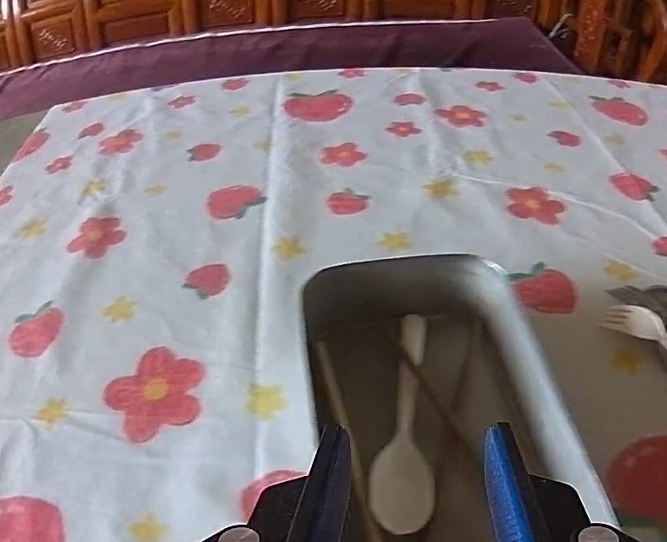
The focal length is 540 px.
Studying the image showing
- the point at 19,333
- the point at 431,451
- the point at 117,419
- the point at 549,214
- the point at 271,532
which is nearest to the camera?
the point at 271,532

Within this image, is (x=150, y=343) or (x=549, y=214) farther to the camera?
(x=549, y=214)

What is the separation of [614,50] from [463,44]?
316 mm

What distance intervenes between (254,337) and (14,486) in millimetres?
190

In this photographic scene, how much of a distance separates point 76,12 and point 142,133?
0.899m

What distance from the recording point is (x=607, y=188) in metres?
0.462

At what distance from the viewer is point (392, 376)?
0.317m

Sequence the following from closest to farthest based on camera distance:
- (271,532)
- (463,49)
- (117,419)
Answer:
1. (271,532)
2. (117,419)
3. (463,49)

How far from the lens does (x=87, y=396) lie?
1.043 ft

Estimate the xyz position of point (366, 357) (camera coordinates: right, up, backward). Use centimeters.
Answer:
(2.0, -5.3, -32.8)

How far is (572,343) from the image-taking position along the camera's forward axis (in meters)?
0.330

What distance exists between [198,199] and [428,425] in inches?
11.40

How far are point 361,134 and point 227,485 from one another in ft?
1.242

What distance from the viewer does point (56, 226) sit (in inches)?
17.87

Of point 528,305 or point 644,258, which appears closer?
point 528,305

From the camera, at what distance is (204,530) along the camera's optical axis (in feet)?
0.828

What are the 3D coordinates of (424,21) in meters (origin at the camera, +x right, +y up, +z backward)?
(0.197, 0.601, -1.169)

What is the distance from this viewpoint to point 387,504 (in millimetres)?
237

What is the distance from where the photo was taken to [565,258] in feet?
1.284

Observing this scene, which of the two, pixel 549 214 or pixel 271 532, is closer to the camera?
pixel 271 532

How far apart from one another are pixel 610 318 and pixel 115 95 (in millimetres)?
650

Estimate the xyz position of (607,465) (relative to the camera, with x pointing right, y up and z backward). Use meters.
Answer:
(0.155, -0.111, -0.262)

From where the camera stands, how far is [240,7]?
3.874 feet
